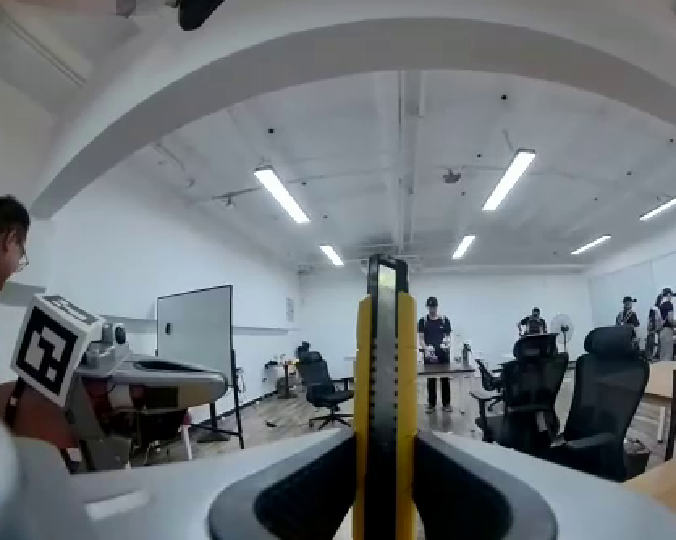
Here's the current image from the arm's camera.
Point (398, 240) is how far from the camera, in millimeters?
Maybe 5704 mm.
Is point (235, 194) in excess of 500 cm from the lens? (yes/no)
no
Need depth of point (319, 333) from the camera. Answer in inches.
Its depth is about 246.2 in.
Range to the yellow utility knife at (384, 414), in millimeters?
The yellow utility knife at (384, 414) sits about 85 mm away.
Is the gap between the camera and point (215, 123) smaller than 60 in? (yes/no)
no
